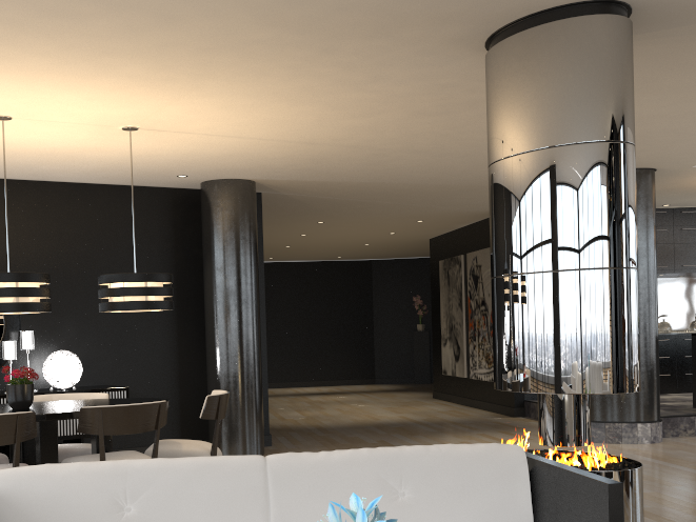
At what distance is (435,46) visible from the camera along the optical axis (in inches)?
203

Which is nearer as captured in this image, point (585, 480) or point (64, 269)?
point (585, 480)

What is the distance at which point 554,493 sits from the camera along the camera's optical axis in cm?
318

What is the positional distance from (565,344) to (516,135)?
107cm

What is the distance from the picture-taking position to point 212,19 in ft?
14.9

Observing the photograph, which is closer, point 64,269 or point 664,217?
point 64,269

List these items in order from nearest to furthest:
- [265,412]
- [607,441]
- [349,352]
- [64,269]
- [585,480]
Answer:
[585,480]
[607,441]
[64,269]
[265,412]
[349,352]

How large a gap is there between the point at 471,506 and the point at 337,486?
492 mm

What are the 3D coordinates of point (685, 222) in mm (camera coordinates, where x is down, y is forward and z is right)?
(-495, 12937, 4540)

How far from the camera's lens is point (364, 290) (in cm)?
2044

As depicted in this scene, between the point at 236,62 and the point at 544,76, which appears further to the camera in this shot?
the point at 236,62

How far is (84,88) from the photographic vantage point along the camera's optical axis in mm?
5647

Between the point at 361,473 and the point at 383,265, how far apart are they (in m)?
17.3

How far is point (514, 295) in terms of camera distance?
15.6 ft

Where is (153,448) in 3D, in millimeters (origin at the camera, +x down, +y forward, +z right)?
(1229, 5953, -1277)

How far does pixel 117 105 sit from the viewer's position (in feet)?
20.0

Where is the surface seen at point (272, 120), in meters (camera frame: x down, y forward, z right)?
(-0.99, 6.71, -0.54)

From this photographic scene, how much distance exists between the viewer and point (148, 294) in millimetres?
6430

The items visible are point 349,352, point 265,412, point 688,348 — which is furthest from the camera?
point 349,352

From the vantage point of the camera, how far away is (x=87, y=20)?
446cm

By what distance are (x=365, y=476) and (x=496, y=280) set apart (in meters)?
1.93

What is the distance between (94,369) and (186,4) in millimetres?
5338

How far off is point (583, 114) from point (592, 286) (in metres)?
0.81
